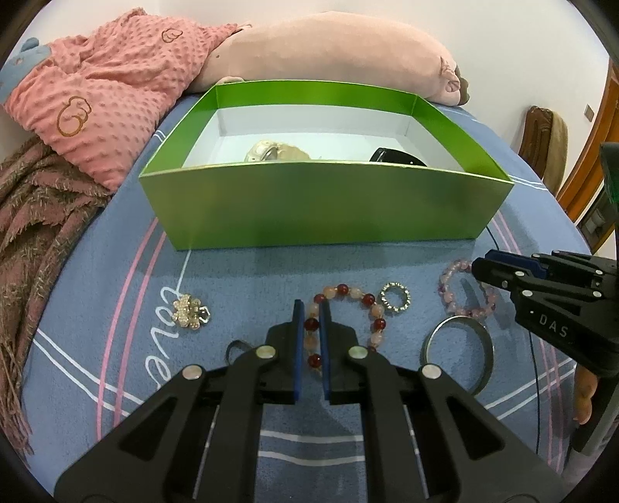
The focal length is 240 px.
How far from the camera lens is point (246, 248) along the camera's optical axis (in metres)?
0.174

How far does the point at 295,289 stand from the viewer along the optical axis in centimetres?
15.5

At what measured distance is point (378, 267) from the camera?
170 mm

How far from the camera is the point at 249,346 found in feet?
0.421

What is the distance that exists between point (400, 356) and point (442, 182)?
0.116 meters

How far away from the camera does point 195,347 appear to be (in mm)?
125

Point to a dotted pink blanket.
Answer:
(101, 89)

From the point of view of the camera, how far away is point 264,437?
96mm

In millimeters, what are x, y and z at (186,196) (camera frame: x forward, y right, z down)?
(127, -74, -30)

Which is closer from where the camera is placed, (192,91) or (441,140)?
(441,140)

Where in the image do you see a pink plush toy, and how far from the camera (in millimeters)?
(329,47), 355 millimeters

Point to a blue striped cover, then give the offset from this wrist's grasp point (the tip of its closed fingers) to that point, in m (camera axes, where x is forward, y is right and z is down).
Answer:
[271, 267], offset (0.034, -0.027, -0.020)

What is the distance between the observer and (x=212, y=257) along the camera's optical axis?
0.167 m

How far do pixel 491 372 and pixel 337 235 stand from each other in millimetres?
159

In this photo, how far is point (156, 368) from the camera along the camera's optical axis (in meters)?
0.112

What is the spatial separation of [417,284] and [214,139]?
0.884 feet

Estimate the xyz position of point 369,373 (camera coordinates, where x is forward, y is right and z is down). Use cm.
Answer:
(6.4, 1.8, 3.9)

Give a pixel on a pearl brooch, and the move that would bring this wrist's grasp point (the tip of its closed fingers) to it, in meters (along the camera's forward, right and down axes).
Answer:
(190, 312), offset (0.000, -0.073, 0.006)

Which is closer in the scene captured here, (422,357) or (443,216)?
(422,357)

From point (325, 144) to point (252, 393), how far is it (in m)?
0.278

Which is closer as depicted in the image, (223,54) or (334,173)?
(334,173)

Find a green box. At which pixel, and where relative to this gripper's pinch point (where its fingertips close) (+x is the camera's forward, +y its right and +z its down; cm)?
[325, 201], offset (1.3, 1.0, -6.2)

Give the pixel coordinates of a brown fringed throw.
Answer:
(35, 217)
